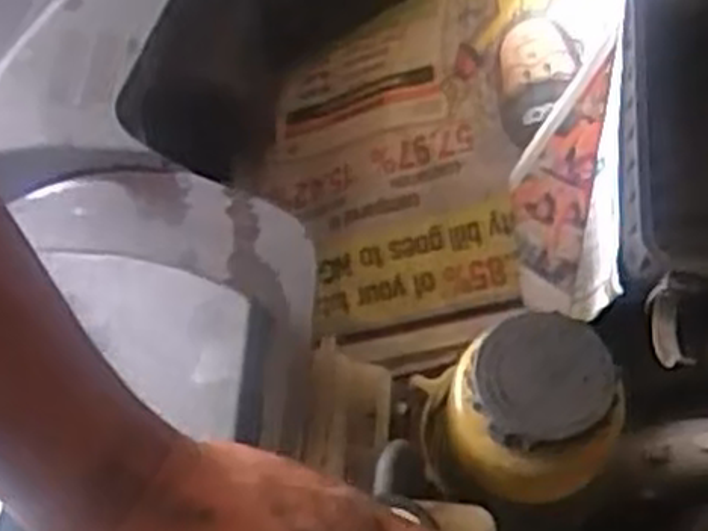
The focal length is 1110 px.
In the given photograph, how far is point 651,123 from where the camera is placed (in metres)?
0.786

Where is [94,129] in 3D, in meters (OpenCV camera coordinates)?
(-0.136, -0.072, 0.593)

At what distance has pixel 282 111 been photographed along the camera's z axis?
0.844 metres

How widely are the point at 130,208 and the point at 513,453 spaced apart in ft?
0.757

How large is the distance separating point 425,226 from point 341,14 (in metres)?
0.197

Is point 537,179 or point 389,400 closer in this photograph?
point 389,400

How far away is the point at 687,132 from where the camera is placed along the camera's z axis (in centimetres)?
78.4

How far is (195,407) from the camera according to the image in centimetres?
48.8

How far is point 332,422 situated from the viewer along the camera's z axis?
0.543 meters

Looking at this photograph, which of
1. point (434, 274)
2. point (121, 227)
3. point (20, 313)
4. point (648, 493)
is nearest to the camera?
point (20, 313)

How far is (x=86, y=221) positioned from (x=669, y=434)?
14.43 inches

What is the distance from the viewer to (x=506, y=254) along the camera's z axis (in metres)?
0.728

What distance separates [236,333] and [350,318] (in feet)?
0.924

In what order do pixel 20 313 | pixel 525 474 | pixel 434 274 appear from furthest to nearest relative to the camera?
pixel 434 274, pixel 525 474, pixel 20 313

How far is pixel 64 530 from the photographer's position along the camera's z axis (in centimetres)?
39.9

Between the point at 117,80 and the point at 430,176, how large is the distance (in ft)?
0.765

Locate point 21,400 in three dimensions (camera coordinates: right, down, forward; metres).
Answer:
(-0.112, 0.046, 0.380)

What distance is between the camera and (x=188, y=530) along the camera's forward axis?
402 mm

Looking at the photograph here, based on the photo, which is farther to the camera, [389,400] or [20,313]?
[389,400]

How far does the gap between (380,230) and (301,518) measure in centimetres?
37.0

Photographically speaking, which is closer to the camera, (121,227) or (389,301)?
(121,227)

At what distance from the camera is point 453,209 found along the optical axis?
2.436 ft

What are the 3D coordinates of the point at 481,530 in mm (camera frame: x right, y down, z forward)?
(57, 118, 492)
